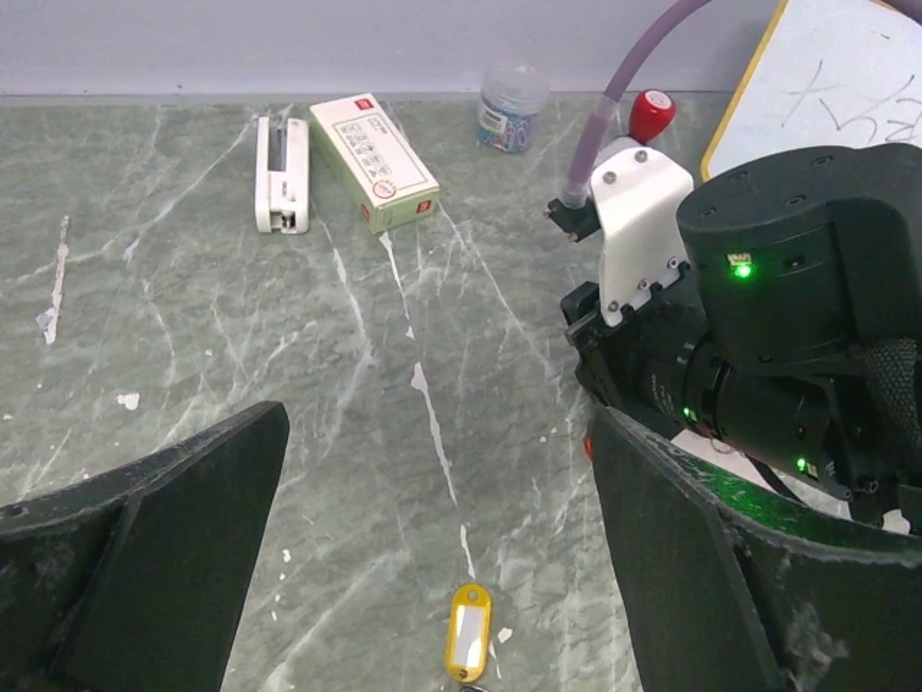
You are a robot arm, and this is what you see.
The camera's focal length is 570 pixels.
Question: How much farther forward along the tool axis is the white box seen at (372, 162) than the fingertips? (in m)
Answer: 0.300 m

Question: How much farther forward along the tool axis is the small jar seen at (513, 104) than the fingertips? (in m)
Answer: 0.387 m

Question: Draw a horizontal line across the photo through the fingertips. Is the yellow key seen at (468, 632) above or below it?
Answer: Below

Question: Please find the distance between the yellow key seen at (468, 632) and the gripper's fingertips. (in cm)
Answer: 20.8 cm

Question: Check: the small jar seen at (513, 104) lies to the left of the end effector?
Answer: No

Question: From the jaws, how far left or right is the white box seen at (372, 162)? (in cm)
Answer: Left by 7.1 cm

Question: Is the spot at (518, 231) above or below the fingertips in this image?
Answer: Above

